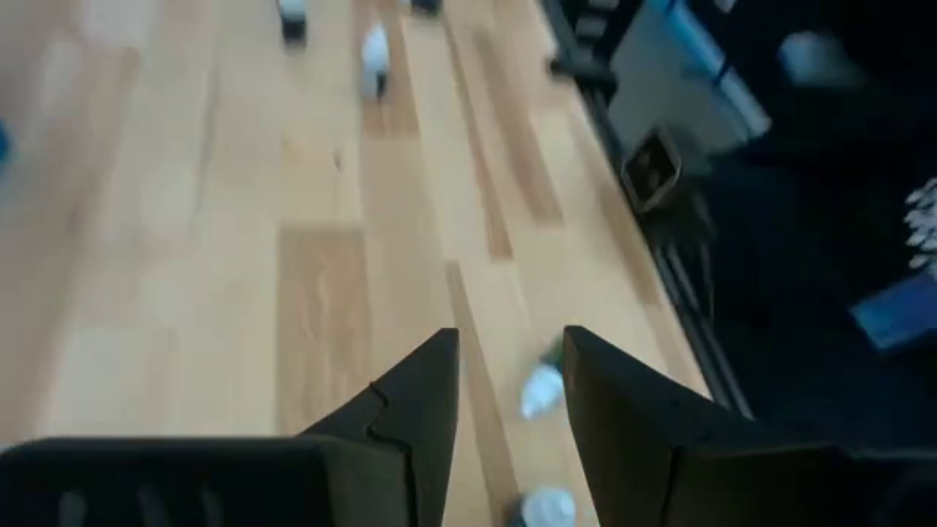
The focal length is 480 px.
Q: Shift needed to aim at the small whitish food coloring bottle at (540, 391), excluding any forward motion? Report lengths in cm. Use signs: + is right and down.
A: [2, 8]
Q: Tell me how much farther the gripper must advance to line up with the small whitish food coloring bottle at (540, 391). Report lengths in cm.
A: 10
